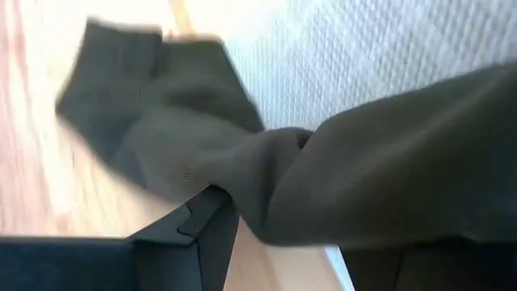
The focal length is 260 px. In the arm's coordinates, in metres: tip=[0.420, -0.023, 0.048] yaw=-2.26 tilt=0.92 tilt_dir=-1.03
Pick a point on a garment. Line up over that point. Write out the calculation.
Garment: at (275, 190)
Going straight down, the gripper lands at: (284, 191)
Offset right in the picture ≈ -0.013 m
Offset up in the picture ≈ -0.007 m
Picture right, in the arm's axes = (cos(yaw), sin(yaw)) = (cos(-2.26), sin(-2.26)) = (-0.636, -0.772)
Picture up, in the arm's axes = (-sin(yaw), cos(yaw)) = (0.772, -0.636)
Move = offset right × picture right + offset up × picture up = -0.013 × (-0.636, -0.772) + (-0.007) × (0.772, -0.636) = (0.003, 0.014) m
Goal = tip + move = (0.420, -0.023) + (0.003, 0.014) = (0.423, -0.009) m
Length of the move = √(0.003² + 0.014²) = 0.014 m
Lined up before moving (within 0.02 m)? 0.014 < 0.02, so yes
